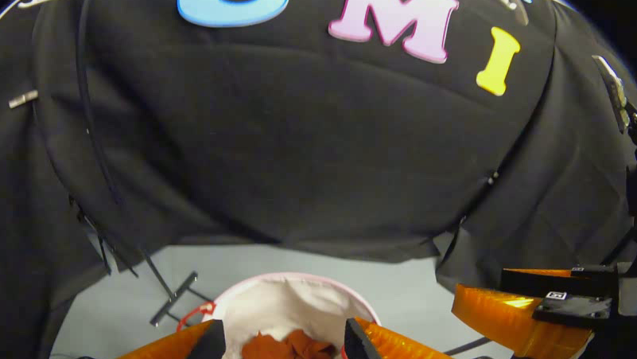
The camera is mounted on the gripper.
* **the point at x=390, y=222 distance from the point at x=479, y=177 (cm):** 42.2
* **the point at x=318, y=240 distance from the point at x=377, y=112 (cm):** 61.5
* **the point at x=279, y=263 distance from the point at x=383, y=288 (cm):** 49.6
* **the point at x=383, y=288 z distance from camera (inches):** 40.4
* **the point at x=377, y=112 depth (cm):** 65.9
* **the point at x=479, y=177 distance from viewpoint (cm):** 85.5
